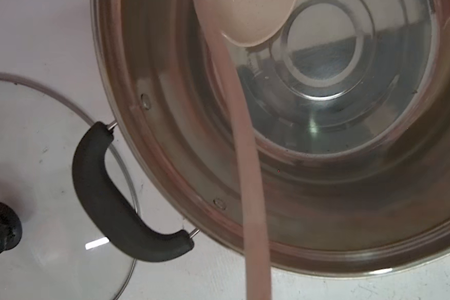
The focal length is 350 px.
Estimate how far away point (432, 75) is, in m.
0.295
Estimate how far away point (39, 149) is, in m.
0.320
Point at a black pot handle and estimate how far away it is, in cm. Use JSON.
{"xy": [151, 246], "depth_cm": 19.9}
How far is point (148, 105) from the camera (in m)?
0.207
